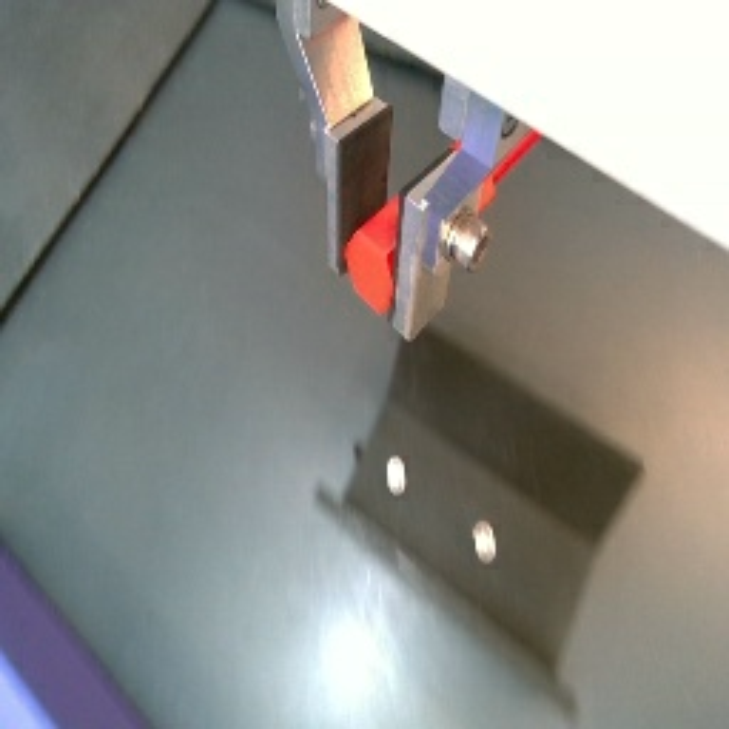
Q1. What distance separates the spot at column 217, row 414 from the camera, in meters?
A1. About 0.277 meters

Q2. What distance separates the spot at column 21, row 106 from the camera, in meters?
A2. About 0.317 meters

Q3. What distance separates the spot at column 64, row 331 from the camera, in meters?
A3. About 0.315 meters

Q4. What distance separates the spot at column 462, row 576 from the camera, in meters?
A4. About 0.221 meters

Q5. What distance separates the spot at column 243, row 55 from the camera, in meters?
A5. About 0.365 meters

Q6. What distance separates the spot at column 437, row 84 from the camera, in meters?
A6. About 0.323 meters

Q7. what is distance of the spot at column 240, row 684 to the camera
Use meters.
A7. About 0.231 meters

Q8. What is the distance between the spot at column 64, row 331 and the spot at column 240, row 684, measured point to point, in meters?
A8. About 0.223 meters

